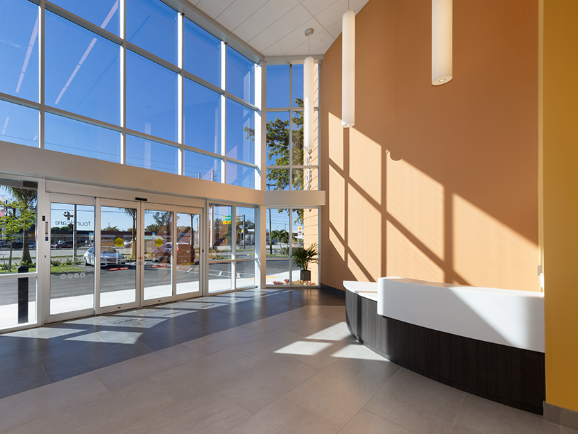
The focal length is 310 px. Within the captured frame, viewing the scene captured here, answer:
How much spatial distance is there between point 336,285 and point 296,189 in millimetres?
2993

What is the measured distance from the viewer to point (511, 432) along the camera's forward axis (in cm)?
282

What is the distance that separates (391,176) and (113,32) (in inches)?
260

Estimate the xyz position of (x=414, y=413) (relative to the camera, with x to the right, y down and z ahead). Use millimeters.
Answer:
(1068, 1757, 2963)

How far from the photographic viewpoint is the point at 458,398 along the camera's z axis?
3.32 meters

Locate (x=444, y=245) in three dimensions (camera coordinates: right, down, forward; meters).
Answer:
(2.47, 0.47, 5.59)

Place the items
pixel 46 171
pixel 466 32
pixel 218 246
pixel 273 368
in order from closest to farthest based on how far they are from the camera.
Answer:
pixel 273 368, pixel 46 171, pixel 466 32, pixel 218 246

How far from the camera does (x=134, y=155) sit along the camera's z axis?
20.1ft

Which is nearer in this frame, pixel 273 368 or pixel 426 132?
pixel 273 368

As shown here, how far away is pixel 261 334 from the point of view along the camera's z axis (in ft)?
16.0

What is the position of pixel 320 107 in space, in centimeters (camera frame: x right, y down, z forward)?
(78, -322, 932)

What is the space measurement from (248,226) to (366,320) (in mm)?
5097

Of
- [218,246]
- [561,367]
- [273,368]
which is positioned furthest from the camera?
[218,246]

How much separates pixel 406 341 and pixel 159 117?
21.3 ft

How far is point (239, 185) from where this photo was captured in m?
8.59

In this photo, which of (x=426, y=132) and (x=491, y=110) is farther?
(x=426, y=132)

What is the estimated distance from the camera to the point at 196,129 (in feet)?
24.9

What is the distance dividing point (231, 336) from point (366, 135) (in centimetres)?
530

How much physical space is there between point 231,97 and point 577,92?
7.32m

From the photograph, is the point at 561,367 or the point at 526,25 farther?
the point at 526,25

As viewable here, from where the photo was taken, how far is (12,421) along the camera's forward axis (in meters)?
2.19

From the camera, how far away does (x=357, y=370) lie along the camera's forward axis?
12.5 ft

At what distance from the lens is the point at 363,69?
294 inches
